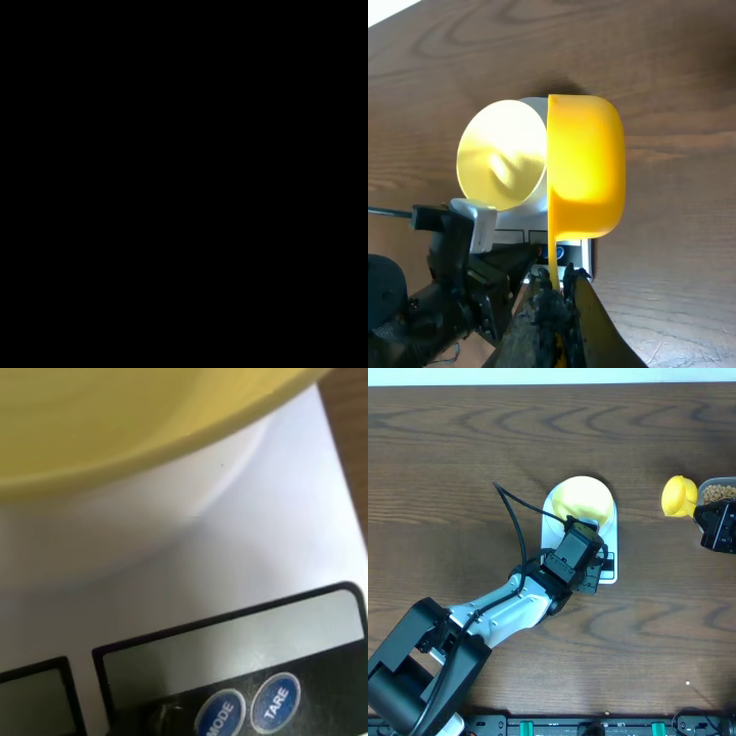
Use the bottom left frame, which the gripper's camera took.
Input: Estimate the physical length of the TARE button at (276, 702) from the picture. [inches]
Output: 0.6 inches
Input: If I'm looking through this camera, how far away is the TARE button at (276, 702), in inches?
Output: 4.0 inches
